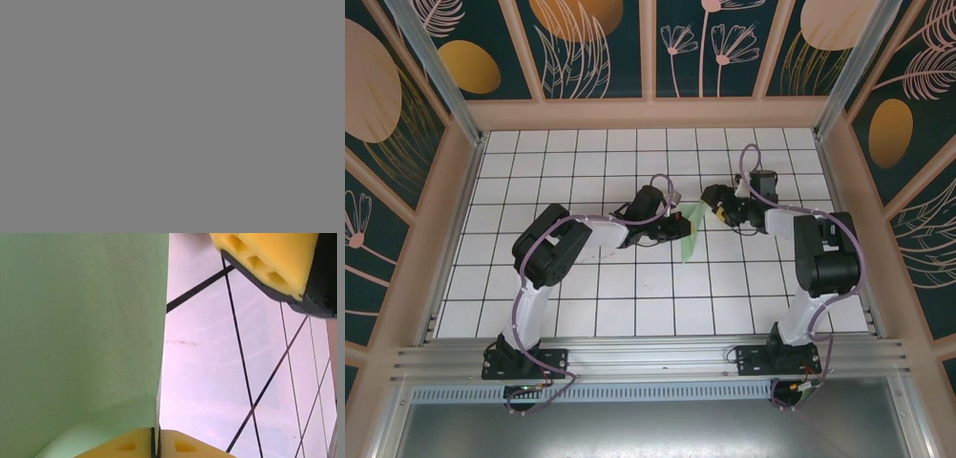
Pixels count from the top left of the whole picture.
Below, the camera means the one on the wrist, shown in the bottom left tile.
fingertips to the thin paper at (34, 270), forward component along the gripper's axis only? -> 2.8 cm
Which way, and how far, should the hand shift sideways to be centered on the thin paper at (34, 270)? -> Left 3.6 cm
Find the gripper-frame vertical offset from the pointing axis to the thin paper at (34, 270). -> Up 4.2 cm
